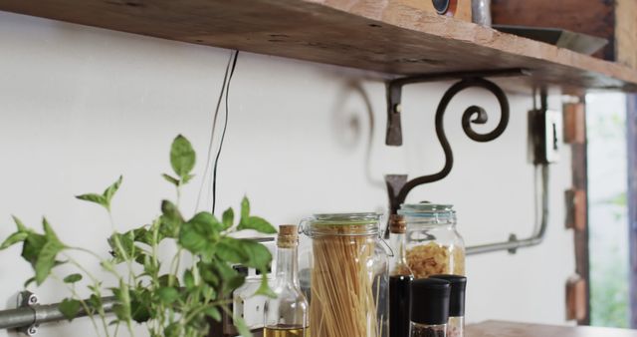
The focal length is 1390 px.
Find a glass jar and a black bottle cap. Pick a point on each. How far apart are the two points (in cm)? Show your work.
Glass jar: at (433, 240), depth ≈ 236.4 cm
Black bottle cap: at (430, 301), depth ≈ 208.1 cm
Offset across the image ≈ 8.1 cm
Depth offset = 236.4 − 208.1 = 28.3 cm
Total distance = √(offset across the image² + depth offset²) = √(8.1² + 28.3²) = 29.4 cm
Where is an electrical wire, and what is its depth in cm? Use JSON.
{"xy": [223, 133], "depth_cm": 219.0}
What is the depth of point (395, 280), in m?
2.194
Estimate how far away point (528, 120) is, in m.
3.066
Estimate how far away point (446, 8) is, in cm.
228.2
